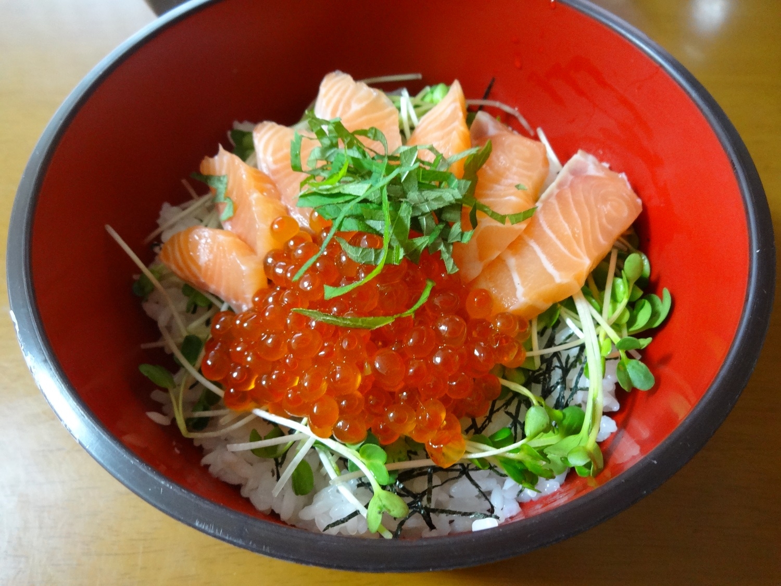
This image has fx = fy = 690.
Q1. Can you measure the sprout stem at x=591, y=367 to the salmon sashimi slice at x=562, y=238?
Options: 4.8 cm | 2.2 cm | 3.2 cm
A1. 3.2 cm

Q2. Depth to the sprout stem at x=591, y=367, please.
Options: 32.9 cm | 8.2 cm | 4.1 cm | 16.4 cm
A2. 16.4 cm

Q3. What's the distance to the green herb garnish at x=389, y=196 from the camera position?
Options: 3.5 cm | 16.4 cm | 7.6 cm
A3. 16.4 cm

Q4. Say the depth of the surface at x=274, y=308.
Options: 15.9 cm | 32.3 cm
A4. 15.9 cm

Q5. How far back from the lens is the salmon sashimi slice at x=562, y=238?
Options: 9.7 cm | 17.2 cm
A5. 17.2 cm

